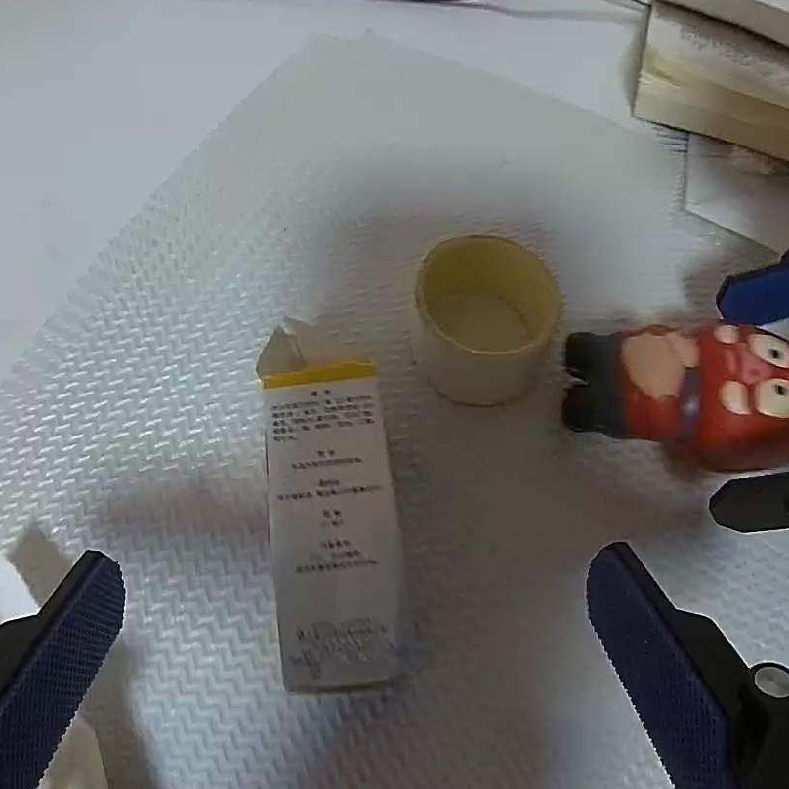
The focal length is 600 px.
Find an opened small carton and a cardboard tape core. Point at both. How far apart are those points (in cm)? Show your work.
Opened small carton: pixel (332, 521), depth ≈ 10.7 cm
Cardboard tape core: pixel (482, 320), depth ≈ 16.1 cm
Offset across the image ≈ 5.9 cm
Depth offset = 16.1 − 10.7 = 5.4 cm
Straight-line distance = √(offset across the image² + depth offset²) = √(5.9² + 5.4²) = 8.0 cm
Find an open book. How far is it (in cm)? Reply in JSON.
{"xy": [776, 71], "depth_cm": 18.4}
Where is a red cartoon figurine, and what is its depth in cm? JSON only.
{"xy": [697, 394], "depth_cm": 12.4}
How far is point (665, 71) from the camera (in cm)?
18.9
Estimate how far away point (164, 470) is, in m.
0.150
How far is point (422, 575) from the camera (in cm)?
13.7
